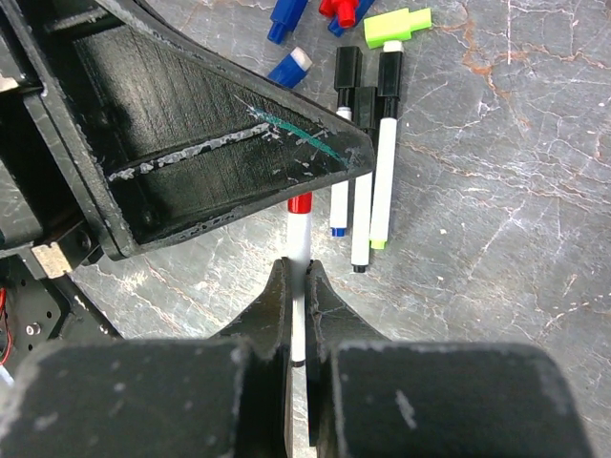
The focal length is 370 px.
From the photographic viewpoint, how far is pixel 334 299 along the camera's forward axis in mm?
102

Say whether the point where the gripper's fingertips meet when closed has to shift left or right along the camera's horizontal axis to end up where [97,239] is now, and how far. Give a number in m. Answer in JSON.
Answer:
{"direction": "left", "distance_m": 0.057}

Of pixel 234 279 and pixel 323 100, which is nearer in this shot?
pixel 323 100

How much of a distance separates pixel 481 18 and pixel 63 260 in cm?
21.7

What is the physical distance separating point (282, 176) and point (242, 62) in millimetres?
158

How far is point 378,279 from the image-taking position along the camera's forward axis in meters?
0.218

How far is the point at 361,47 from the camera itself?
21.4 centimetres

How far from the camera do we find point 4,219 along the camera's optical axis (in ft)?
0.300

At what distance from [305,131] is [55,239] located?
73 millimetres

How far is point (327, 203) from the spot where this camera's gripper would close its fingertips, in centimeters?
8.5

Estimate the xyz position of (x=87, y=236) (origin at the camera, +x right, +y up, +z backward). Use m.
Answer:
(-0.060, -0.002, -0.102)

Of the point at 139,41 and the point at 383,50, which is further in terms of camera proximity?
the point at 383,50

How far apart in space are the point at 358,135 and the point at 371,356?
93 millimetres

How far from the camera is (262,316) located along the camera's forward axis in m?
0.089

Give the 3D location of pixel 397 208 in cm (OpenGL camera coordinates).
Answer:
(5.3, 1.2, -21.2)

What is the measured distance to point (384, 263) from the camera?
0.216 m

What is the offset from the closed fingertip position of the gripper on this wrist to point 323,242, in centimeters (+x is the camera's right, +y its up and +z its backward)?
(1.3, 0.9, -7.9)

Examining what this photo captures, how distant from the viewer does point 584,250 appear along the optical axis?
0.181m

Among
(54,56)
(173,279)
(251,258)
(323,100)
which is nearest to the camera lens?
(54,56)

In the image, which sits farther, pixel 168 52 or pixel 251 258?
pixel 251 258

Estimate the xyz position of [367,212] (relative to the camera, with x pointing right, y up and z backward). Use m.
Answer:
(0.035, 0.010, -0.211)

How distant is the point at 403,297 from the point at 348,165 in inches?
4.68

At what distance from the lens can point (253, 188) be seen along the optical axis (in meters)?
0.119

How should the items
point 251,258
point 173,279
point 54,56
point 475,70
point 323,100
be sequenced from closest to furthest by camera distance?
point 54,56, point 475,70, point 323,100, point 251,258, point 173,279

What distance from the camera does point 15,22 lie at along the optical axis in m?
0.083

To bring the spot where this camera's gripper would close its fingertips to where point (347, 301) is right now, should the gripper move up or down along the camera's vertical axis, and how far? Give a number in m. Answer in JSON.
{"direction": "down", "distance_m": 0.026}

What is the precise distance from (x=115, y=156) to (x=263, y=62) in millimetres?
161
